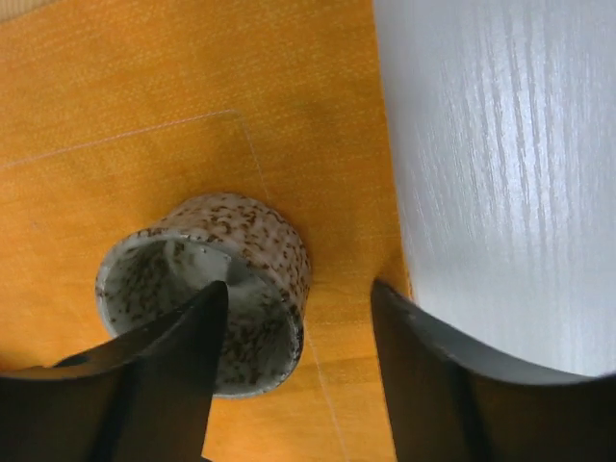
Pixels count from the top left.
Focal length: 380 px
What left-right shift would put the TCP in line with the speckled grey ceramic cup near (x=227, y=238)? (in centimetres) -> 2.0 centimetres left
